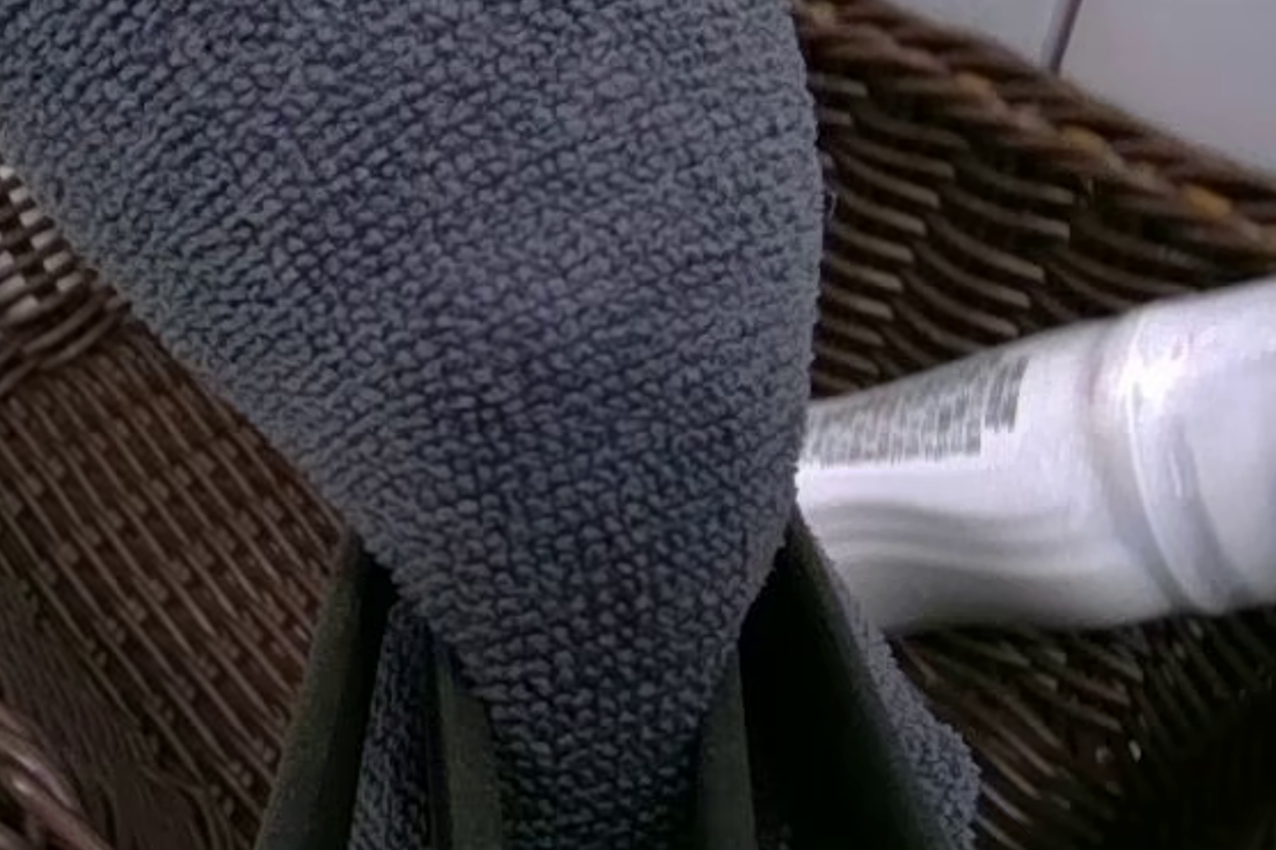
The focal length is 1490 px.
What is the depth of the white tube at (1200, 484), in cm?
18.3
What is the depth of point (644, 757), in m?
0.095
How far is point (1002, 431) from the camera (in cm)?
19.3
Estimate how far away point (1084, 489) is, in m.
0.185
